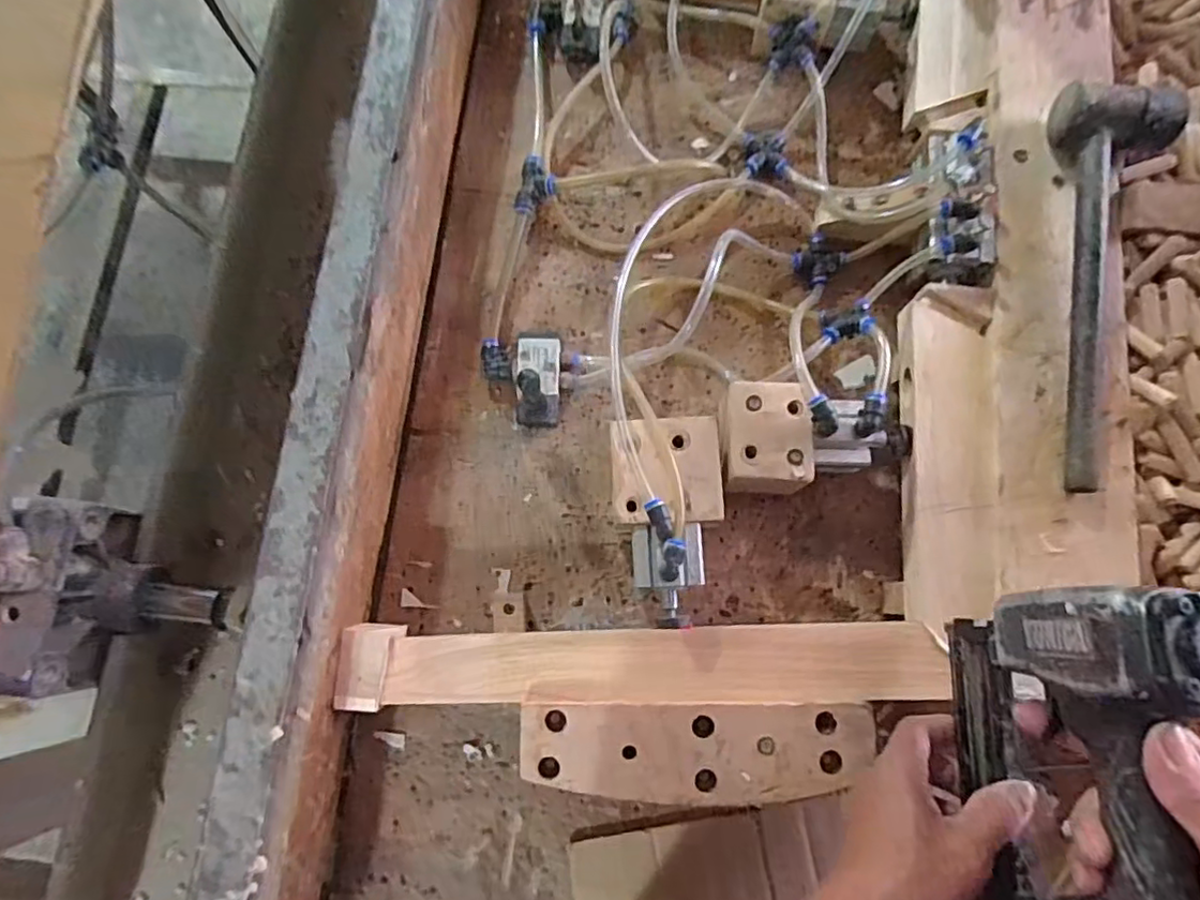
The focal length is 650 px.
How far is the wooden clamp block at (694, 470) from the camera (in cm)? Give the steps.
Edges: (611, 470), (721, 470)
Real span parallel to the image plane ≈ 8.3 cm
Span in the image = 721 - 611 = 110 px
Distance = focal length · real span / span in the image = 650 · 8.3 / 110 = 49.0 cm
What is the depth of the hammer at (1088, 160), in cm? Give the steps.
Edges: (1163, 85), (1065, 490)
Real span parallel to the image plane ≈ 32.2 cm
Span in the image = √((1163 - 1065)² + (490 - 85)²) = 417 px
Distance = focal length · real span / span in the image = 650 · 32.2 / 417 = 50.2 cm
